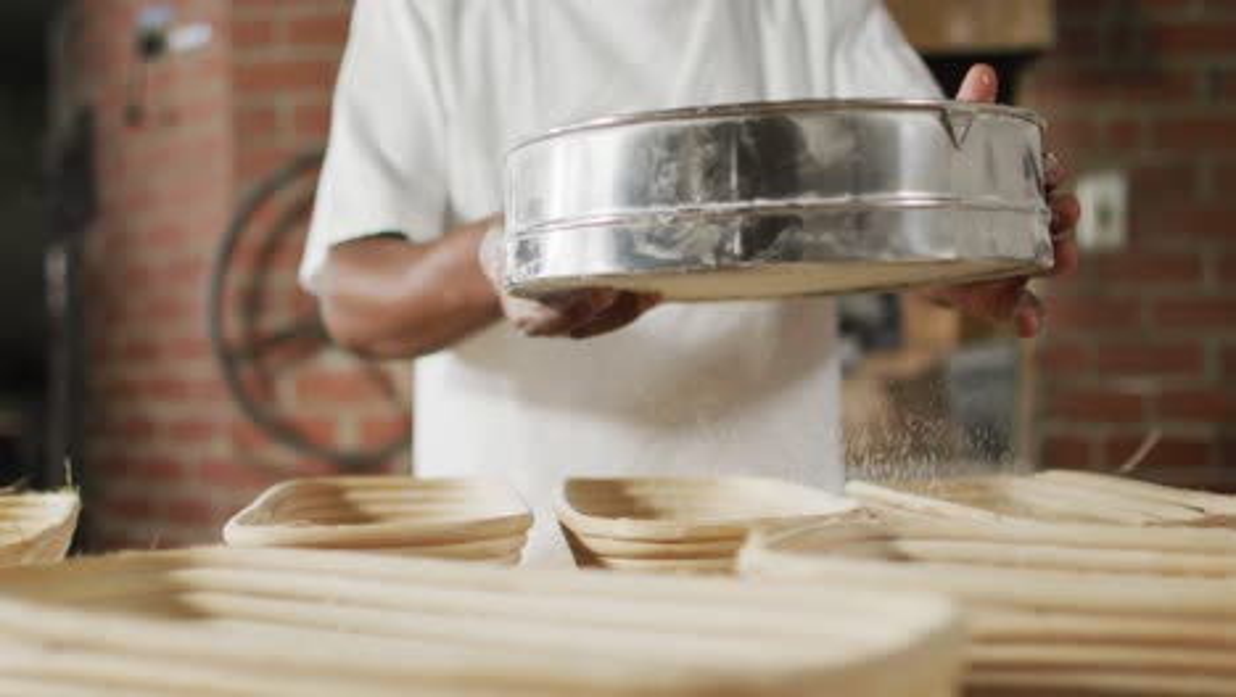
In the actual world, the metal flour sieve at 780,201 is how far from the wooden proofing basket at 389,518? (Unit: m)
0.35 metres
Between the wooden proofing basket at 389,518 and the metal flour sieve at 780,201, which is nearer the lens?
The metal flour sieve
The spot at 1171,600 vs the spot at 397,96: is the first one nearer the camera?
Yes
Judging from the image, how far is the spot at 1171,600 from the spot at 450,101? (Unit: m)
0.96 metres
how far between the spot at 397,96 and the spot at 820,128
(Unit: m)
0.71 metres
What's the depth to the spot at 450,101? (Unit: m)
1.83 metres
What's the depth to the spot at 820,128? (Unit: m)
1.17 metres
